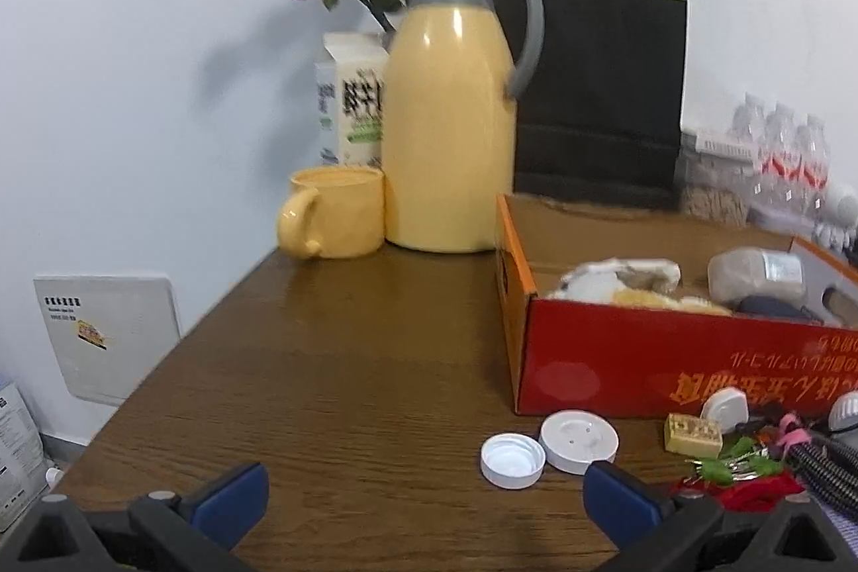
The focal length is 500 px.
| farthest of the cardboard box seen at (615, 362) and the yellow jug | the yellow jug |
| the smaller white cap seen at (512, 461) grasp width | 0.031 m |
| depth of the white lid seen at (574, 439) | 0.236 m |
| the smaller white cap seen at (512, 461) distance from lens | 0.223 m |
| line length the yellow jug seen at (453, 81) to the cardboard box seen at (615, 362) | 0.314 m |
